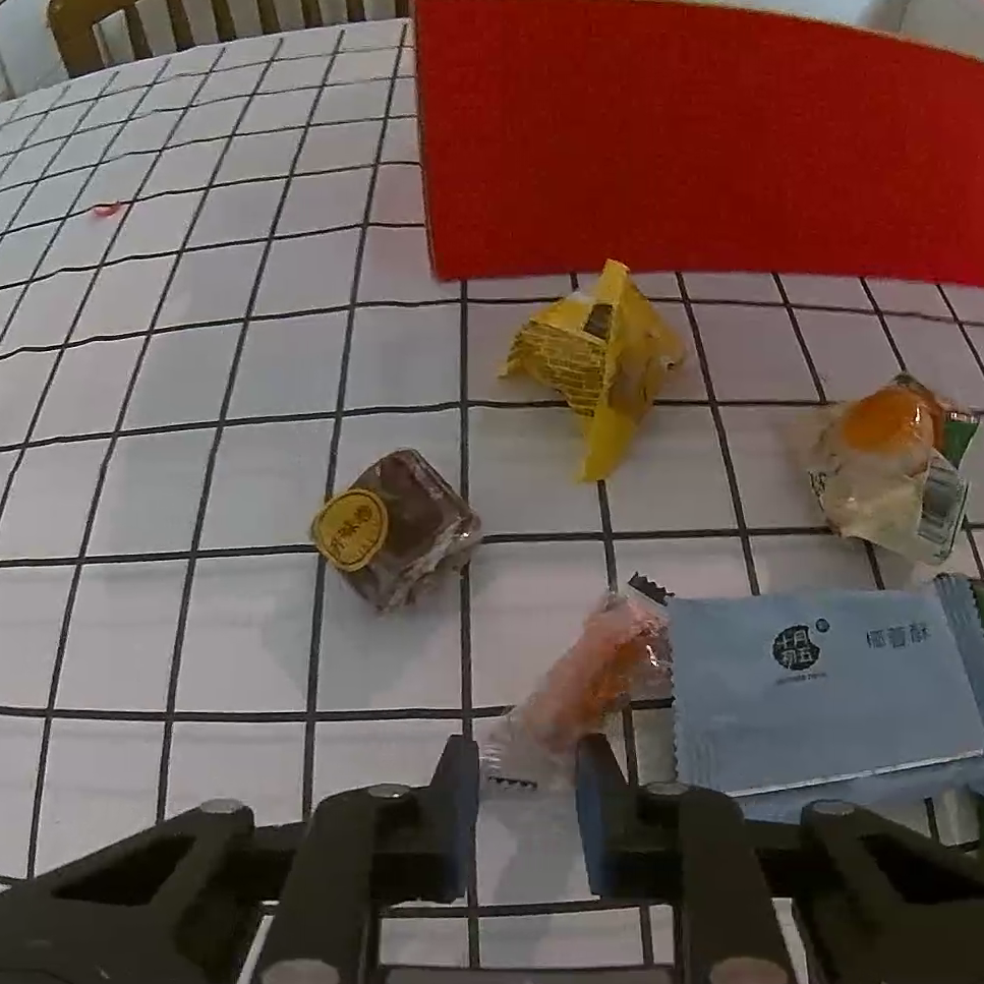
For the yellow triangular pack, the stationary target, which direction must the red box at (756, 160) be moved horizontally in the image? Left.
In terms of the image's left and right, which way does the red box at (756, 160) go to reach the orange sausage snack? Left.
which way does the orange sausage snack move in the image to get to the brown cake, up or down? Up.
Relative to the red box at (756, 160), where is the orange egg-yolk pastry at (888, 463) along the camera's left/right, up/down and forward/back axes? 20mm to the right; 103mm down; 30mm back.
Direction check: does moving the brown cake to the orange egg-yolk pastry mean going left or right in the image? Right.
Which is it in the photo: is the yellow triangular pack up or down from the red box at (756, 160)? Down.
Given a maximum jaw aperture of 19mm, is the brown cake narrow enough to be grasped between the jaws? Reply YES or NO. NO.
